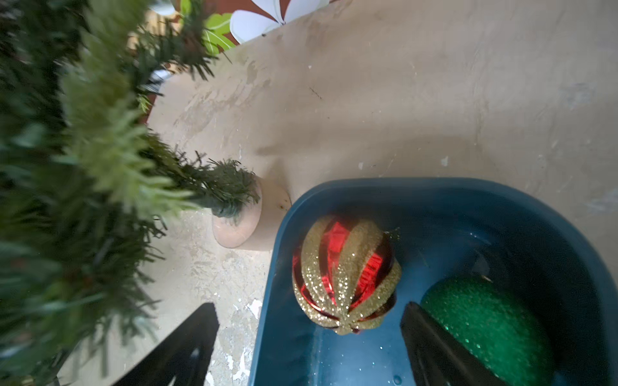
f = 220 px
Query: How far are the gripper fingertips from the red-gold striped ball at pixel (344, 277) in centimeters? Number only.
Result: 3.4
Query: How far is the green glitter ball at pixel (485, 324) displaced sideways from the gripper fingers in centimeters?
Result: right 8.5
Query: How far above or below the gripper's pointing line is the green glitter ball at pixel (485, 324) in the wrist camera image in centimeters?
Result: down 1.2
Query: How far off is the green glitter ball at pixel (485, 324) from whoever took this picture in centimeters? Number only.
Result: 10.4
